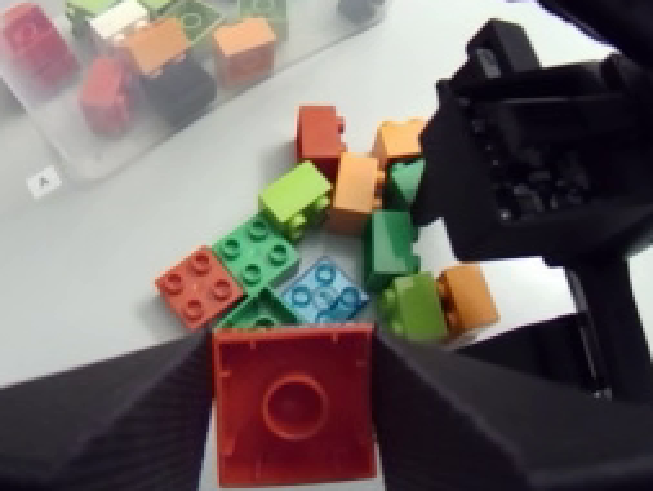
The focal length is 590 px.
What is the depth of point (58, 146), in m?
0.27
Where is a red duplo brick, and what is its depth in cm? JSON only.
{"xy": [290, 373], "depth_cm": 10.7}
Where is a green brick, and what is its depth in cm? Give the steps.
Location: (259, 257)
Edges: (236, 229), (279, 280)
Apparent size = sqrt((279 - 236)^2 + (280 - 229)^2) = 67 px
Physical size ≈ 3.3 cm
Distance = focal length * physical size / apparent size = 590 * 3.3 / 67 = 29.1 cm
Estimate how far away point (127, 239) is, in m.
0.30
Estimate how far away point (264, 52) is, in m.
0.32
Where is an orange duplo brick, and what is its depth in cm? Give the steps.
Location: (357, 187)
Edges: (350, 232), (365, 156)
Apparent size = sqrt((365 - 350)^2 + (232 - 156)^2) = 77 px
Physical size ≈ 3.8 cm
Distance = focal length * physical size / apparent size = 590 * 3.8 / 77 = 29.1 cm
